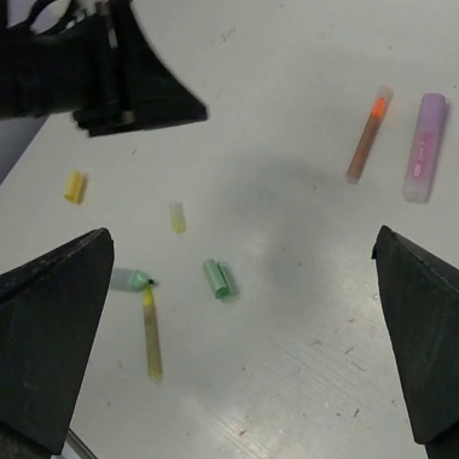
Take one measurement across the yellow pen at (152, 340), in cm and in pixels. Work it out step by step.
True size ~ 10.3 cm
Edges: (147, 288), (156, 381)
Size in pixels = sqrt((156 - 147)**2 + (381 - 288)**2) = 93 px
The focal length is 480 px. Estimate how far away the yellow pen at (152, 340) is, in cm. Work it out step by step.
Depth = focal length * true size / size in pixels = 480 * 10.3 / 93 = 53.2 cm
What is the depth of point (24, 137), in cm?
80.7
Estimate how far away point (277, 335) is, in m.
0.466
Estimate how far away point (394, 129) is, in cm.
51.3
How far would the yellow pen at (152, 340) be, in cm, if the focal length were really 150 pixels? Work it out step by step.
Depth = focal length * true size / size in pixels = 150 * 10.3 / 93 = 16.6 cm
